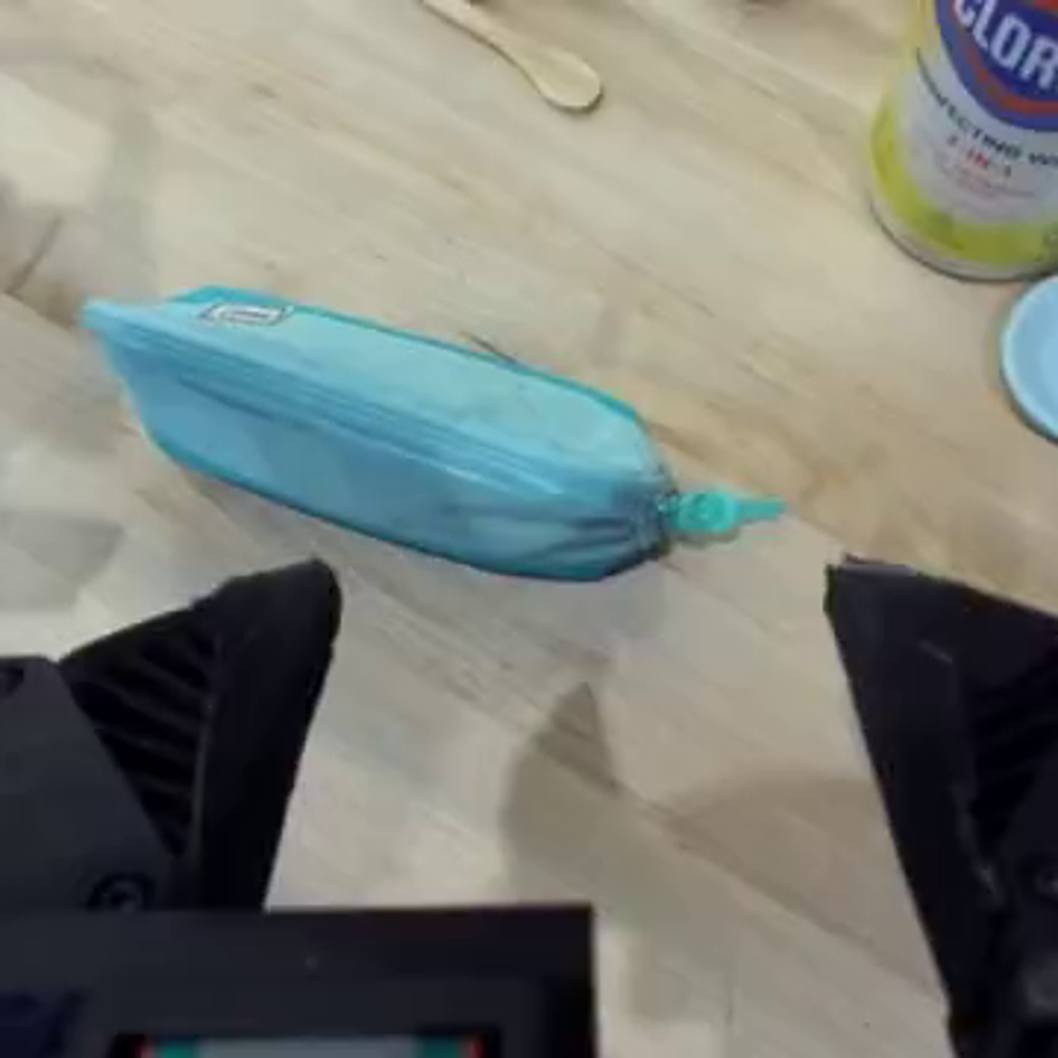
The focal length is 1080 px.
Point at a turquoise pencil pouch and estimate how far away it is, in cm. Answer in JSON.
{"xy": [436, 445], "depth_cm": 37.1}
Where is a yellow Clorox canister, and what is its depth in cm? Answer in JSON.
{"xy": [1044, 92], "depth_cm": 34.2}
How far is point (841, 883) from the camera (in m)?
0.42
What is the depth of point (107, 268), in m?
0.50
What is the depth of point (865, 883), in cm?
41.6
